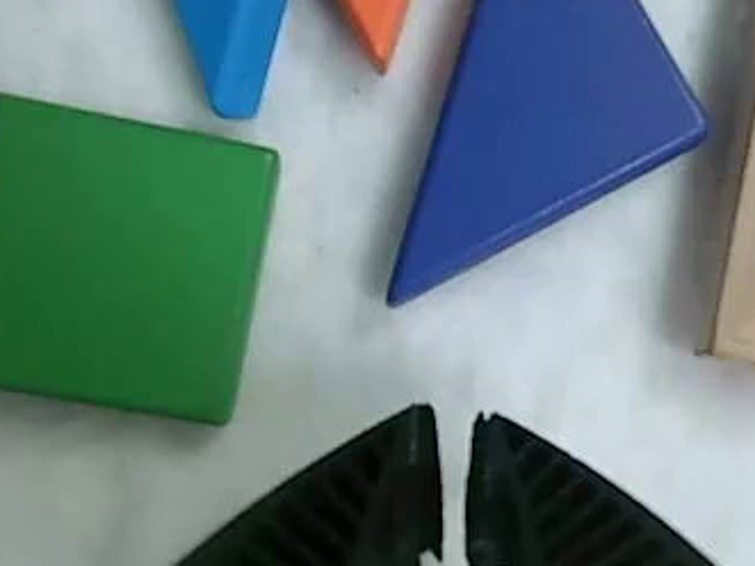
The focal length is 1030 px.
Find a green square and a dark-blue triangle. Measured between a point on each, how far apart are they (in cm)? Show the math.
Green square: pixel (110, 238), depth ≈ 14.4 cm
Dark-blue triangle: pixel (571, 101), depth ≈ 15.4 cm
Offset across the image ≈ 6.8 cm
Depth offset = 15.4 − 14.4 = 1.0 cm
Straight-line distance = √(offset across the image² + depth offset²) = √(6.8² + 1.0²) = 6.9 cm
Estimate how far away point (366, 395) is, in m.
0.15
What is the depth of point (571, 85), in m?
0.15
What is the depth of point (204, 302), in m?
0.14
